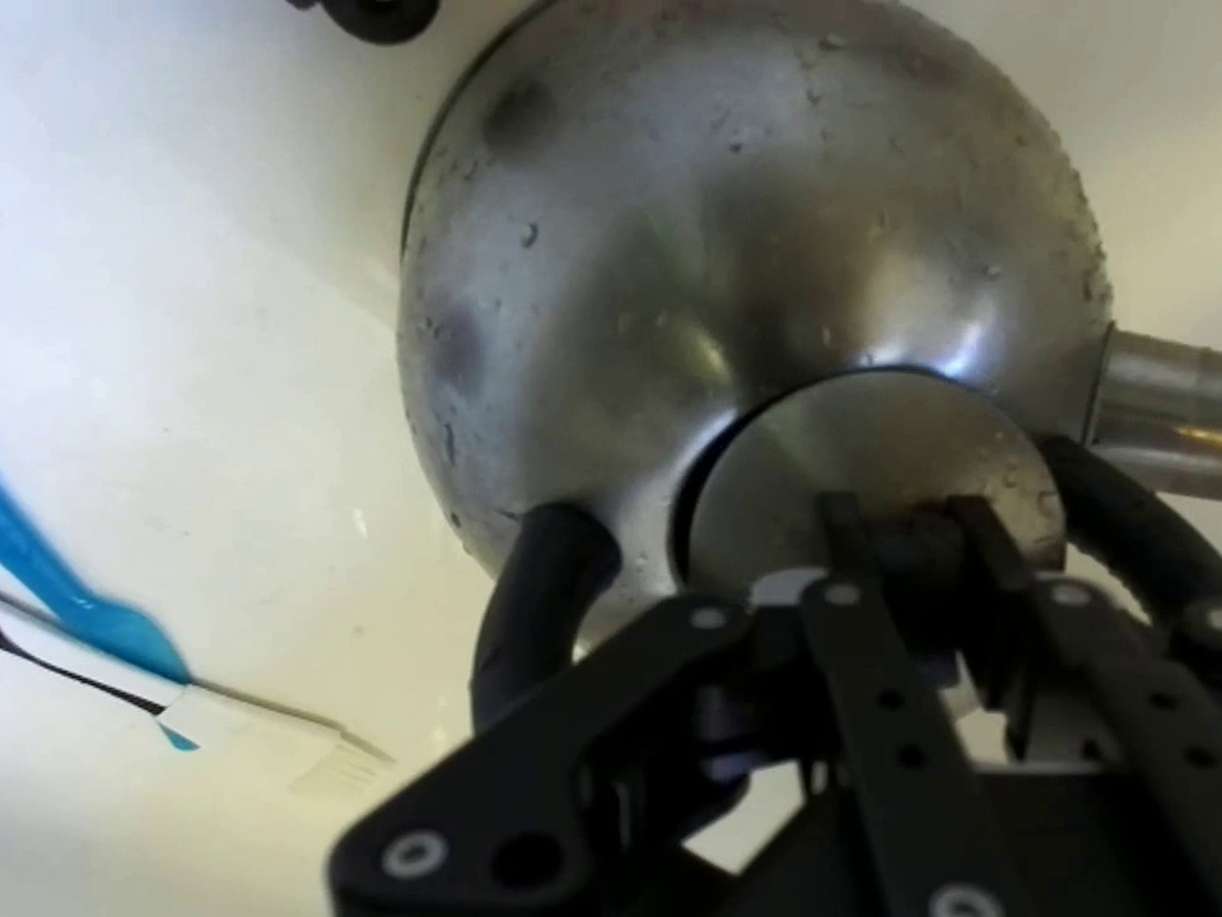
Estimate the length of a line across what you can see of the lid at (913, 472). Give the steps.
True span: about 5.8 cm
Opposite edges: (703, 487), (1044, 464)
Span in the image = sqrt((1044 - 703)^2 + (487 - 464)^2) = 342 px
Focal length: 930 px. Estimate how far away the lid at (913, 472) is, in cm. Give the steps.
Depth = focal length * true span / span in the image = 930 * 5.8 / 342 = 15.8 cm
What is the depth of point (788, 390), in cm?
15.6
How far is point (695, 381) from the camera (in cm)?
15.7
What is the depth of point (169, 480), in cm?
29.9
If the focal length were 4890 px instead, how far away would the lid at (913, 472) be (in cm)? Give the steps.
Depth = focal length * true span / span in the image = 4890 * 5.8 / 342 = 82.9 cm
